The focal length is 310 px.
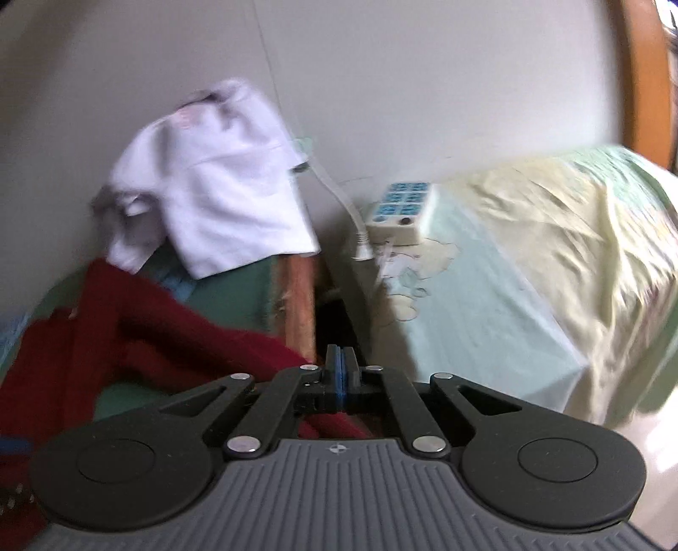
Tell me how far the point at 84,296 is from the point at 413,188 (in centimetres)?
56.7

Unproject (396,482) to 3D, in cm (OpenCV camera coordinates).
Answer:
(1.0, 3.6, 4.3)

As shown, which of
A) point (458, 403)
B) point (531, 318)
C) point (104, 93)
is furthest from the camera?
point (104, 93)

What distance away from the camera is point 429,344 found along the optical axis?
348mm

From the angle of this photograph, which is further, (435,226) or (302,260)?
(435,226)

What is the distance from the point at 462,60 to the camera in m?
0.50

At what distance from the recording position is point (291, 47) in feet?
1.51

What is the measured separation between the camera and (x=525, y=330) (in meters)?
0.31

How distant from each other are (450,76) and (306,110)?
310 mm

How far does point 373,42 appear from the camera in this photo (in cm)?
47.3

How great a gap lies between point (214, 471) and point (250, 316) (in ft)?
0.72

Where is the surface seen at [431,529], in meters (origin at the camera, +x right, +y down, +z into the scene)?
(0.014, 0.038, 0.032)

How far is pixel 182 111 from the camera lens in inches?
12.87

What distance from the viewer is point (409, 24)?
1.492 ft

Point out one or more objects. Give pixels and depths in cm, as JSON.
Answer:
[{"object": "white power strip", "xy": [398, 212], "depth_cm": 52.4}, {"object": "pale sheet", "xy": [530, 276], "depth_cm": 37.1}, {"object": "sleeve", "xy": [178, 339], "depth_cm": 21.9}]

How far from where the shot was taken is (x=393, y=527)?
33 millimetres
